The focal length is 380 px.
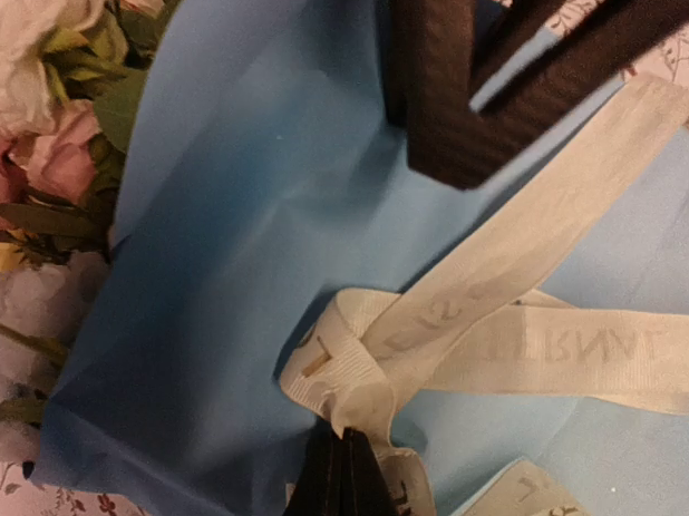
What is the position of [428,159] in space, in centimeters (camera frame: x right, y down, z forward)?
(1.5, -1.7, 6.4)

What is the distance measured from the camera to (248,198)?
0.106 metres

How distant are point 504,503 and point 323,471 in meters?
0.058

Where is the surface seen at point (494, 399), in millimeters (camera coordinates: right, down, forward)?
(43, 41, 99)

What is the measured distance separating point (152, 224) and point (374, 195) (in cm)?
6.6

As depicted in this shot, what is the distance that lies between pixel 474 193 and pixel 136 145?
103 mm

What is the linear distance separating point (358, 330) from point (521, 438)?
6.0cm

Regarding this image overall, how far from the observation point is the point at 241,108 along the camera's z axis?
0.107m

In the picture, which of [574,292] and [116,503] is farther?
[116,503]

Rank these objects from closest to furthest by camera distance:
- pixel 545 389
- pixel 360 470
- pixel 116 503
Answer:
1. pixel 360 470
2. pixel 545 389
3. pixel 116 503

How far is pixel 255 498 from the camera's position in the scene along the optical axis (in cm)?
10.3

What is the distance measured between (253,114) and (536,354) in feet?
0.354

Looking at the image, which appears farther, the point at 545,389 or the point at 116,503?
the point at 116,503

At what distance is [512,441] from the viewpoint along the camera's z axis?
0.097 metres

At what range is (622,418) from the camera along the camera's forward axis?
0.293ft

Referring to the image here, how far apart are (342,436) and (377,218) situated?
2.31 inches

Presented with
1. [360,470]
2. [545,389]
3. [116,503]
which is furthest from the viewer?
[116,503]

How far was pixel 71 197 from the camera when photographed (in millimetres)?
123

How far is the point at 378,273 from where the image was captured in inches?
4.09

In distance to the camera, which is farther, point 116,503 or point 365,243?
point 116,503

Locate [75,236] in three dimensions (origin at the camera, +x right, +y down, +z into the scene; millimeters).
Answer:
(-105, -8, 122)

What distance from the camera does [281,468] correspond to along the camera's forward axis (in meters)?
0.104

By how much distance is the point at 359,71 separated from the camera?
108 mm
